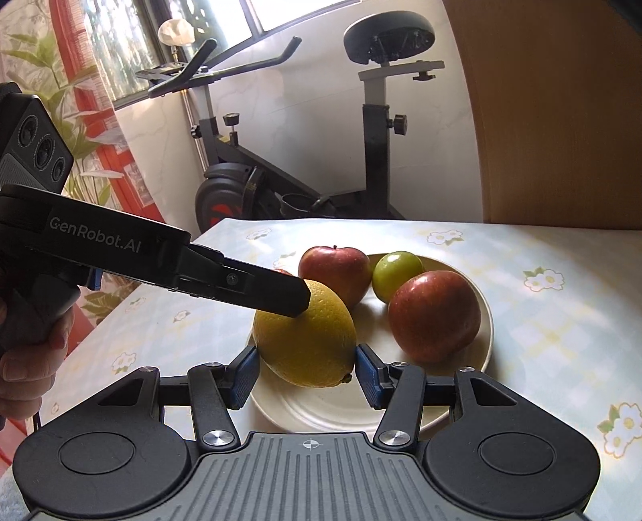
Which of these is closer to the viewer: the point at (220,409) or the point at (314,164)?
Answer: point at (220,409)
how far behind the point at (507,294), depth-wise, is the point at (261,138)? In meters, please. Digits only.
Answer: 0.93
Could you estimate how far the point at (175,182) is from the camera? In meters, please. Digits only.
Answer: 1.21
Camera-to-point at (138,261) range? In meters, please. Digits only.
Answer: 0.09
